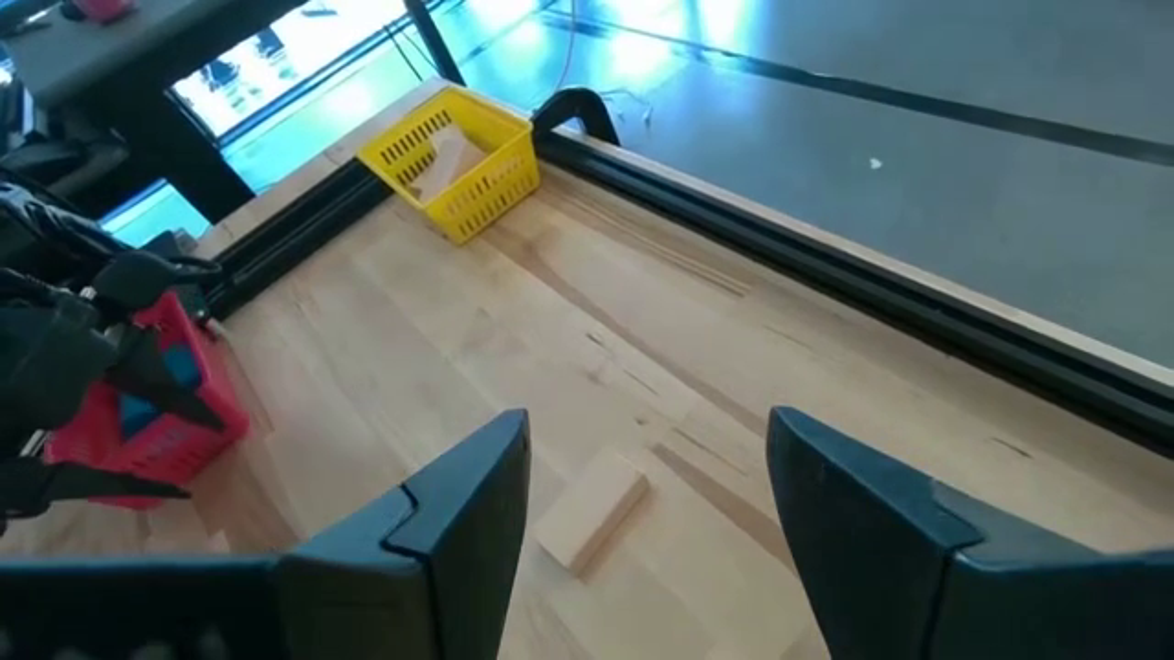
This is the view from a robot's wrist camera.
1. please estimate depth for the tan block at [591, 519]
I need it in meters.
0.296 m
2. How long would the tan block at [591, 519] be if I held it up to a ruler? I need it in meters.
0.062 m
3. Compare the depth of the yellow bin at [455, 162] and the red bin at [200, 420]; which is closer to the camera?
the red bin
4. need width of the tan block at [591, 519]
I need it in meters.
0.033 m
